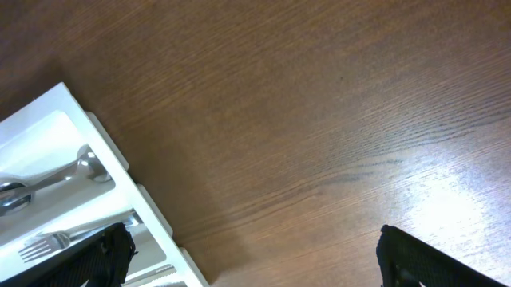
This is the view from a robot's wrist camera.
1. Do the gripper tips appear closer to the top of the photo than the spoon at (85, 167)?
no
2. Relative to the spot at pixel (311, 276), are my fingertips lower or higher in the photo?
higher
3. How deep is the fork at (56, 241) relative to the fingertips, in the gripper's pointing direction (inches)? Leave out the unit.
7.2
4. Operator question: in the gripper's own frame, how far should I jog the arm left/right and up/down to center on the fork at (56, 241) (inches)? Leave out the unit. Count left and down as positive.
[10.4, 7.6]
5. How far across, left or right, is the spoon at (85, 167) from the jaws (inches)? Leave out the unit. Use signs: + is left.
8.3
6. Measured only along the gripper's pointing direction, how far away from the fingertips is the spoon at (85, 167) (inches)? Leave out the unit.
8.2
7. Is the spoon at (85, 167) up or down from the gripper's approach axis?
down
